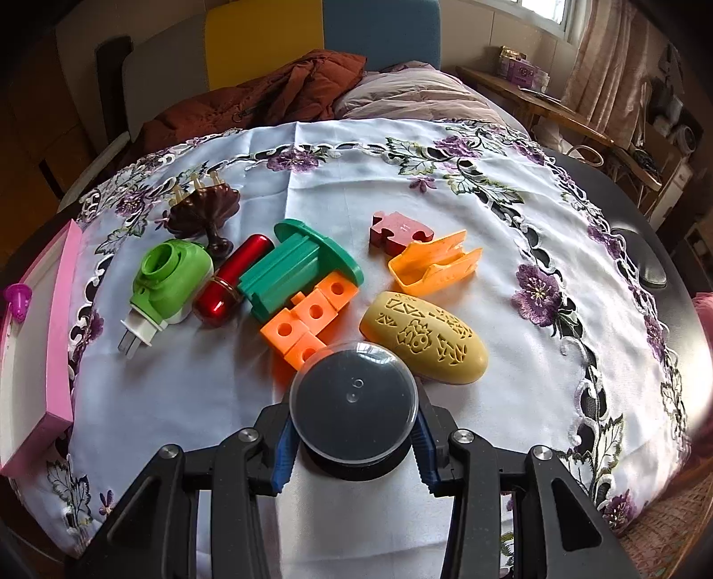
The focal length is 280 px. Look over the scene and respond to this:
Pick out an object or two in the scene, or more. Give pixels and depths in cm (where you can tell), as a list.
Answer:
- clear lid (354, 405)
- red tube (232, 279): 16.0 cm
- orange block (308, 321): 14.7 cm
- tan carved case (424, 339): 13.7 cm

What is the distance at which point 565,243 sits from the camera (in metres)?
0.215

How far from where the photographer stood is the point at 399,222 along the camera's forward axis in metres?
0.201

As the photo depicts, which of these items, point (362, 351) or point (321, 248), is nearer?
point (362, 351)

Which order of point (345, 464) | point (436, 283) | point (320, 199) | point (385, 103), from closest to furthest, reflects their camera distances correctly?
1. point (345, 464)
2. point (436, 283)
3. point (320, 199)
4. point (385, 103)

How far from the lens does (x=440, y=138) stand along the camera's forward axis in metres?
0.310

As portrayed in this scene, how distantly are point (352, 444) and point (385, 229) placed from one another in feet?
0.517

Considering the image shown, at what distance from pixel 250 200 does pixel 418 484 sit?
0.263m

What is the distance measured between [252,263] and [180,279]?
50 mm

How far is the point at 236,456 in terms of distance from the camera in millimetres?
66

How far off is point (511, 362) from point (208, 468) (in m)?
0.171

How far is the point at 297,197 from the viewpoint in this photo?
23.3 centimetres

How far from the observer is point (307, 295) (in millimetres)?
164

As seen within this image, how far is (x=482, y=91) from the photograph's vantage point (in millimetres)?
652

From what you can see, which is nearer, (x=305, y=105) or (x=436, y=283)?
(x=436, y=283)

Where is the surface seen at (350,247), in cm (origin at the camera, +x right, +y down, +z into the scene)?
(-0.3, -4.8, 20.3)

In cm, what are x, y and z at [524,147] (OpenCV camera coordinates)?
(27.9, -27.1, 32.6)

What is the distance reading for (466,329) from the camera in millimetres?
142
